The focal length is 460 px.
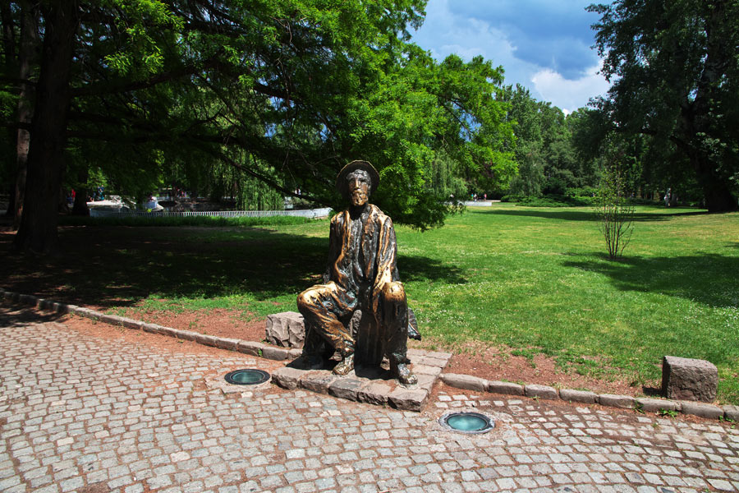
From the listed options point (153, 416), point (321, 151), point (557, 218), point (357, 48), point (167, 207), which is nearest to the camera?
point (153, 416)

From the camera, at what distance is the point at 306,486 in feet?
12.4

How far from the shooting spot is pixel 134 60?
369 inches

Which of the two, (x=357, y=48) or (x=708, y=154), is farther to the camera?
(x=708, y=154)

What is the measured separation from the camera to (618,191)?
1672 centimetres

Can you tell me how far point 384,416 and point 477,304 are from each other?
5451 mm

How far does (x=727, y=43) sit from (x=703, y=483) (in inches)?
1492

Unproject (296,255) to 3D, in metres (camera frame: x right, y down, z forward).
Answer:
(-2.62, 0.34, 16.75)

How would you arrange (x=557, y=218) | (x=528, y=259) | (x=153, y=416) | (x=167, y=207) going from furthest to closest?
(x=167, y=207), (x=557, y=218), (x=528, y=259), (x=153, y=416)

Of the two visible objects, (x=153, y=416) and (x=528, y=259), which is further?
(x=528, y=259)

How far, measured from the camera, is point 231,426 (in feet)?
15.5

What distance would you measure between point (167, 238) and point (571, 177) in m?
66.4

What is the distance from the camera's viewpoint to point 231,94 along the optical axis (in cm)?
1123

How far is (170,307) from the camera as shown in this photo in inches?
368

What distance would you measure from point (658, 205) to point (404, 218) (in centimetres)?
6684

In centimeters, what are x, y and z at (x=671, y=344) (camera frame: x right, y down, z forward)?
(477, 155, 733)

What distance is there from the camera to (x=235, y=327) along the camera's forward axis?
8.17 metres

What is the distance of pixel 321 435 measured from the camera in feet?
15.1

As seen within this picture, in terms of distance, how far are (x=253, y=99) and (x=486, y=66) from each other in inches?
251

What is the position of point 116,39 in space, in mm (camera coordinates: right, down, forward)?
(-5651, -4607, 10352)

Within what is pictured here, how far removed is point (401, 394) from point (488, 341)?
2.76 m

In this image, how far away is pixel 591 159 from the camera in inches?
1678

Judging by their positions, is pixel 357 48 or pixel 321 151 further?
pixel 321 151
